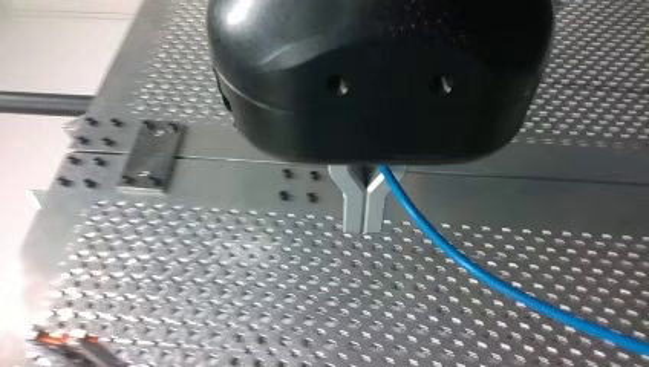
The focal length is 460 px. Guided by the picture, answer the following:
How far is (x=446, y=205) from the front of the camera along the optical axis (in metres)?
0.49

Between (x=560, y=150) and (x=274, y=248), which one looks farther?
(x=560, y=150)

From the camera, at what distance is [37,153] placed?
151.5 cm

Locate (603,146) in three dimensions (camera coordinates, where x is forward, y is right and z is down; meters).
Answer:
(0.537, 0.315, -0.060)

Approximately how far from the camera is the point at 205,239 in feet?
1.53

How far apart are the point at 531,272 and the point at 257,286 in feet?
0.86

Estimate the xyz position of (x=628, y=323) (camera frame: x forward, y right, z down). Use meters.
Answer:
(0.418, 0.268, 0.113)

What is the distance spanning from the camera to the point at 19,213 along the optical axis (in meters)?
1.39

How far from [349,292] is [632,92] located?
45.3 centimetres

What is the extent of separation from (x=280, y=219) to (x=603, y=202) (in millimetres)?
340

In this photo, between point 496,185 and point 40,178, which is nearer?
point 496,185

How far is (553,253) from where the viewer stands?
459mm

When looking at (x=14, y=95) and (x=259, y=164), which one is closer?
(x=259, y=164)

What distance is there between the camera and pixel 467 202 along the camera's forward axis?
1.616ft

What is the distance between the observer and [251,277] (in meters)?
0.45

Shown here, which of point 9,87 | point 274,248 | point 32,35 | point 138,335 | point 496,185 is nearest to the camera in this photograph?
point 138,335

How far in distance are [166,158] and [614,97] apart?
54.9cm

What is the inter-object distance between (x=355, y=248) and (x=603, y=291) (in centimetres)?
23.5

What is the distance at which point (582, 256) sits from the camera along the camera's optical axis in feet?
1.49

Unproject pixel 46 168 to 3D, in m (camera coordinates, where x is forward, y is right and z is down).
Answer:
(1.480, -0.897, -0.092)

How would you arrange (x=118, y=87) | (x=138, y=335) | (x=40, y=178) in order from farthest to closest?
(x=40, y=178), (x=118, y=87), (x=138, y=335)

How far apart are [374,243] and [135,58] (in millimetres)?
418

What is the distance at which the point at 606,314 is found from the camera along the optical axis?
1.396 ft
